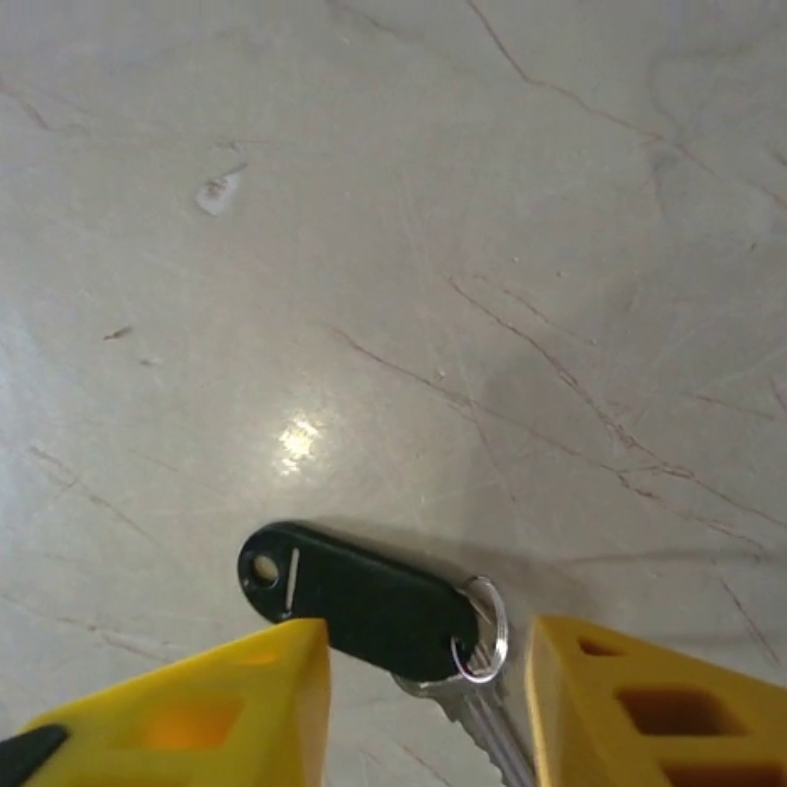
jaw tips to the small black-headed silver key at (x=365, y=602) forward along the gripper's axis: 1 inch
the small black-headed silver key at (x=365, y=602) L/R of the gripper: left
